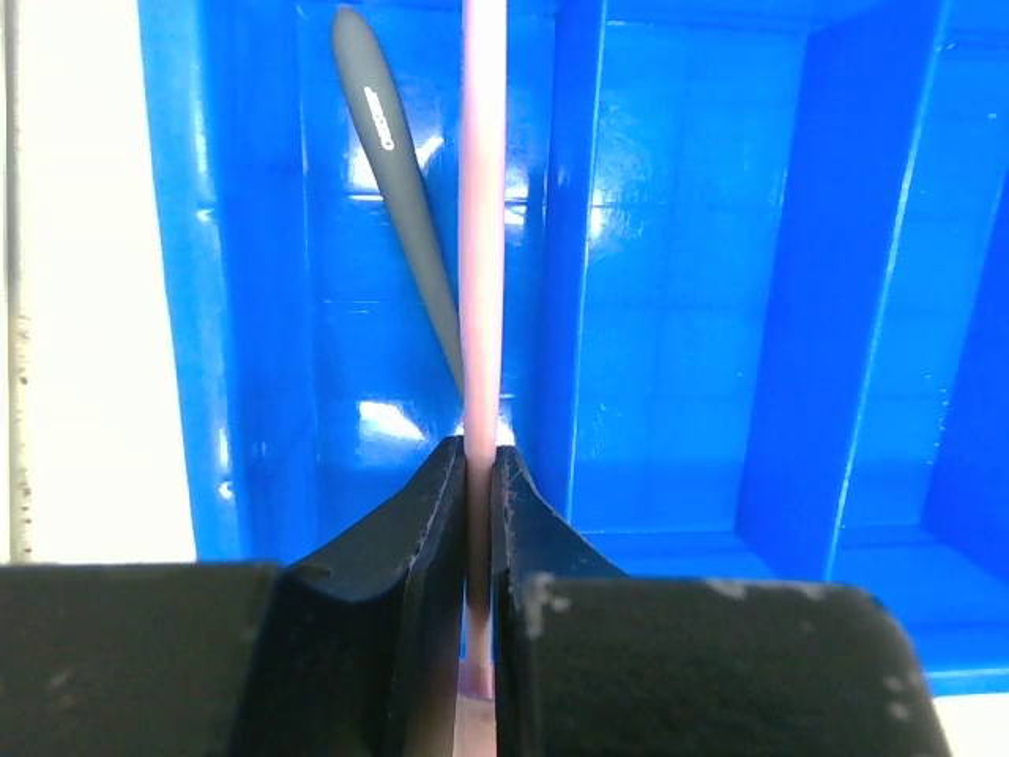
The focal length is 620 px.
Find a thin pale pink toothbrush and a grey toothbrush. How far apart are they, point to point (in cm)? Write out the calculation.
Thin pale pink toothbrush: pixel (484, 51), depth ≈ 10.0 cm
Grey toothbrush: pixel (369, 90), depth ≈ 18.0 cm
Offset across the image ≈ 4.8 cm
Depth offset = 18.0 - 10.0 = 8.0 cm
Total distance = √(offset across the image² + depth offset²) = √(4.8² + 8.0²) = 9.3 cm
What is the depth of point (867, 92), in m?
0.169
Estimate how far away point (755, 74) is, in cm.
19.9
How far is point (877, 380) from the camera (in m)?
0.238
